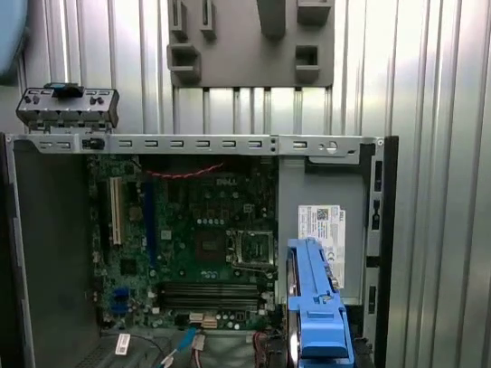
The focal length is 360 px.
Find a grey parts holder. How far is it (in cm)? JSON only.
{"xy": [240, 42], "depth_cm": 44.3}
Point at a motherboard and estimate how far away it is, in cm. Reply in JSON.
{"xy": [184, 234], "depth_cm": 46.5}
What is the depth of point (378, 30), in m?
0.45
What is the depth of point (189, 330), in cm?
45.5
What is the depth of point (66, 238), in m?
0.41
